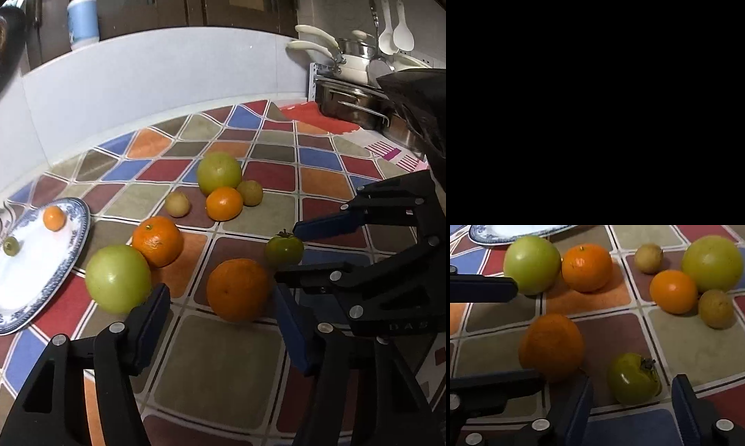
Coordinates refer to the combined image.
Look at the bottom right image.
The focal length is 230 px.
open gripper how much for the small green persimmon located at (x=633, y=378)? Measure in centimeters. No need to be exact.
3 cm
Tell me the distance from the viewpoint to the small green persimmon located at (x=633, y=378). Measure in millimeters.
118 mm
